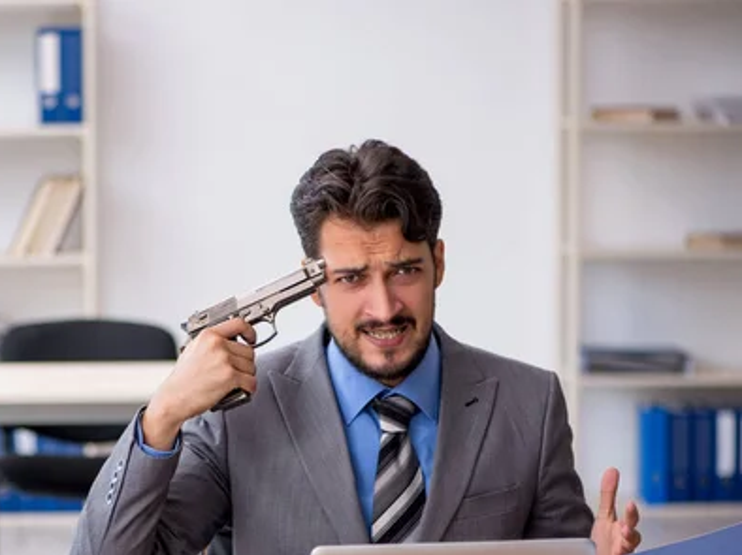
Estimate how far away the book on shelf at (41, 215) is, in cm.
566.4
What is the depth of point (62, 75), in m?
5.590
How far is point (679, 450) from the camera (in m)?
5.812
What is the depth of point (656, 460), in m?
5.836
